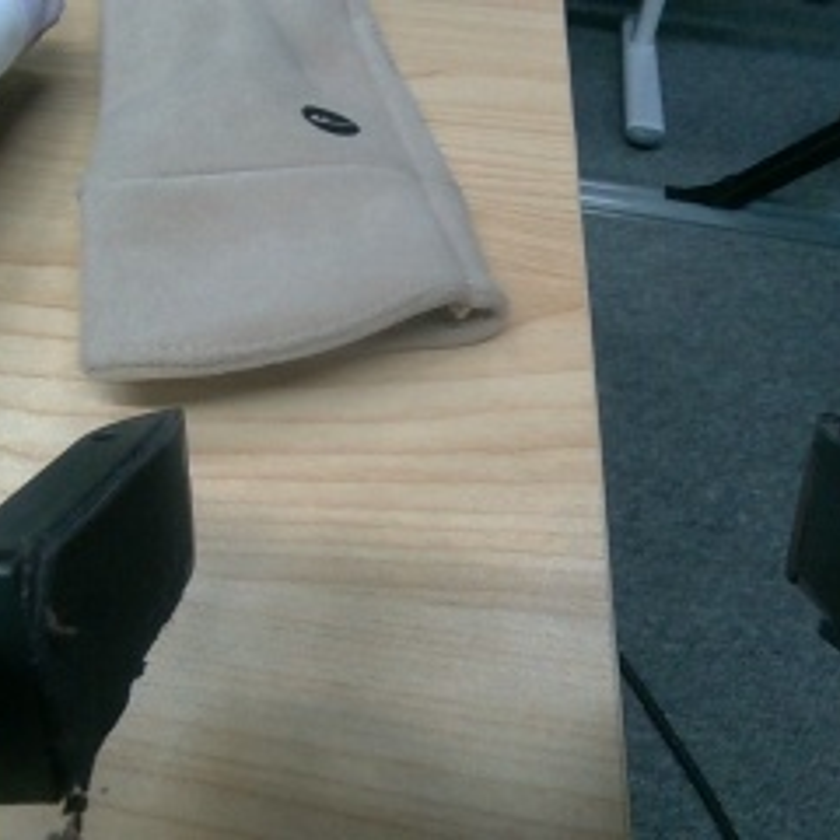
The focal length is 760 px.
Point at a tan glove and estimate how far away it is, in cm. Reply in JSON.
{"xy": [260, 211], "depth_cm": 15.9}
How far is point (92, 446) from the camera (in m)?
0.083
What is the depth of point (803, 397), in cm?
104.9
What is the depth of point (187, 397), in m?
0.148
